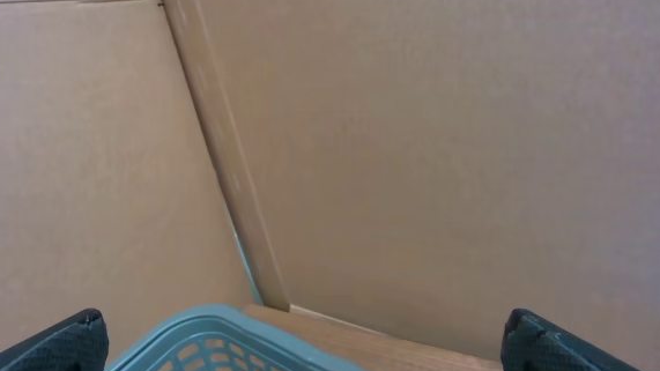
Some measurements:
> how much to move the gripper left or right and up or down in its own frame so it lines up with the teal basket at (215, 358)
11 centimeters left / 33 centimeters down
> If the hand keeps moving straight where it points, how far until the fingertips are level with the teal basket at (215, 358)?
~27 centimeters
